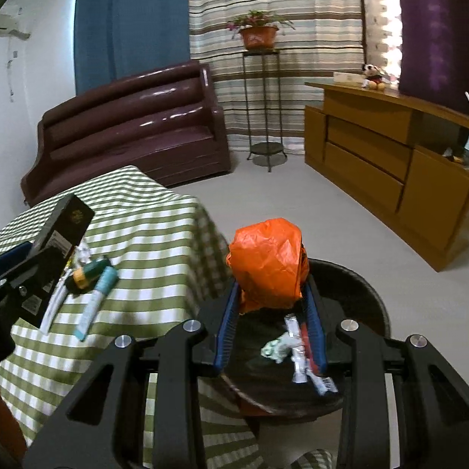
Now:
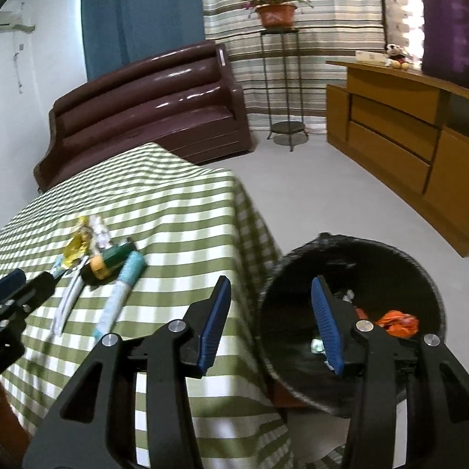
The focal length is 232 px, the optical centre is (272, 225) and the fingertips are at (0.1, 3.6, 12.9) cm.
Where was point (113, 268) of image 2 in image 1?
[91, 280]
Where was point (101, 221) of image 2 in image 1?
[83, 239]
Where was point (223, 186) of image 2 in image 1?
[186, 212]
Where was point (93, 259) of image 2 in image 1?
[75, 272]
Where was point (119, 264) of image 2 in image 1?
[96, 277]
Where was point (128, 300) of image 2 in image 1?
[102, 306]
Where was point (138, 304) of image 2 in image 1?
[110, 310]
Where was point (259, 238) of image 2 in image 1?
[222, 259]
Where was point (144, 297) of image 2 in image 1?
[115, 304]
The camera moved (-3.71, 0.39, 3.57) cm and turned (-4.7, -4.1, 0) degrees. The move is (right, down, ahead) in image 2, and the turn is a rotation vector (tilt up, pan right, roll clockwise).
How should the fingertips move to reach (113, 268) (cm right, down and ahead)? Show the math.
Match in image 1: (91, 280)
Lens distortion: too large to triangulate
Depth ≈ 17.6 cm
Right of the camera ≈ -14.8 cm
Down from the camera ≈ 4.0 cm
Offset = (right, down, depth) − fingertips = (-14.8, 4.0, 17.6) − (0.1, 3.6, 12.9) = (-14.9, 0.4, 4.7) cm
Between the fingers? no
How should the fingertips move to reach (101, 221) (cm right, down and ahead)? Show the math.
Match in image 1: (83, 239)
Lens distortion: too large to triangulate
Depth ≈ 22.8 cm
Right of the camera ≈ -21.0 cm
Down from the camera ≈ -0.5 cm
Offset = (right, down, depth) − fingertips = (-21.0, -0.5, 22.8) − (0.1, 3.6, 12.9) = (-21.1, -4.1, 9.9) cm
Between the fingers? no
